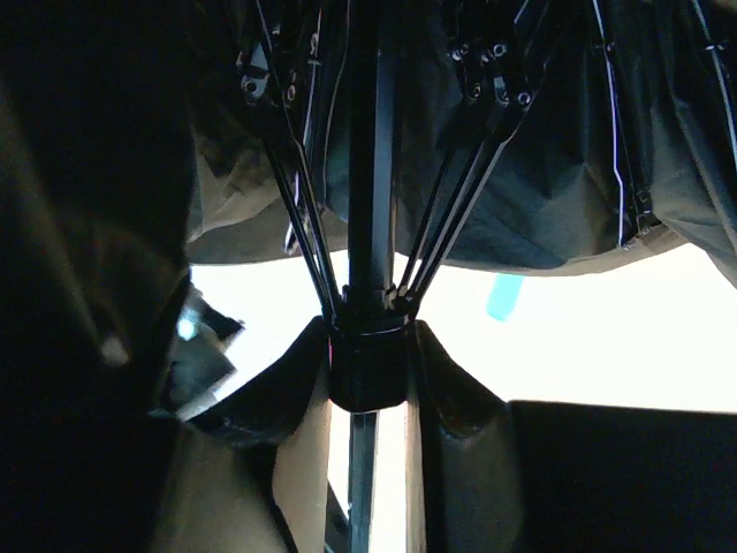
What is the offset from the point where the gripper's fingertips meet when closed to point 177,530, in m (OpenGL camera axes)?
(-0.010, -0.004, 0.108)

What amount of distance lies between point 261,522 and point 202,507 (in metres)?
0.017

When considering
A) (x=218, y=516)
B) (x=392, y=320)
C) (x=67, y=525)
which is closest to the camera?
(x=67, y=525)

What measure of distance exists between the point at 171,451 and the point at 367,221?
8.3 cm

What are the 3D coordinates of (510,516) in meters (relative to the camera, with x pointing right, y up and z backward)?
(0.012, -0.021, -0.043)

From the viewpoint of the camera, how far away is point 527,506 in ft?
0.123

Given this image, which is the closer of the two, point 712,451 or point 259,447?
point 712,451

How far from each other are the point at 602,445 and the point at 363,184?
0.091 metres

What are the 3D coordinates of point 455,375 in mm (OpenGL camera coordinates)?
(17, -20, -98)

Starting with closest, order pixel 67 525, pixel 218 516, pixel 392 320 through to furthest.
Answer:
pixel 67 525, pixel 218 516, pixel 392 320

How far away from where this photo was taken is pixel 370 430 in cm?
12.0

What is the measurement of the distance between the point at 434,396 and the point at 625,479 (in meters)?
0.056

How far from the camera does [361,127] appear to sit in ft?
0.378

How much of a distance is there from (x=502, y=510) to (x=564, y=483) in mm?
15

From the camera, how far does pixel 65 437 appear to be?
0.111ft

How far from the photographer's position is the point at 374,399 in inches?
4.75

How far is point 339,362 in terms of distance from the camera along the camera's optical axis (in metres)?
0.120

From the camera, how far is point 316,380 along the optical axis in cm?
10.1

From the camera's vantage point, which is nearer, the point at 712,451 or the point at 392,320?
the point at 712,451

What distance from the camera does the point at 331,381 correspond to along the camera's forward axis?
0.399 feet

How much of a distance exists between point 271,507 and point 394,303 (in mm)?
66

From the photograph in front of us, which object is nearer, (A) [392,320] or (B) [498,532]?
(B) [498,532]

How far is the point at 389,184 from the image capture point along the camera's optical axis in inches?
4.60

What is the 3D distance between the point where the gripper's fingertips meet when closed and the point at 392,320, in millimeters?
32

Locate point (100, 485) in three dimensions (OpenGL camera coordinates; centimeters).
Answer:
(-1.7, -1.4, -3.2)
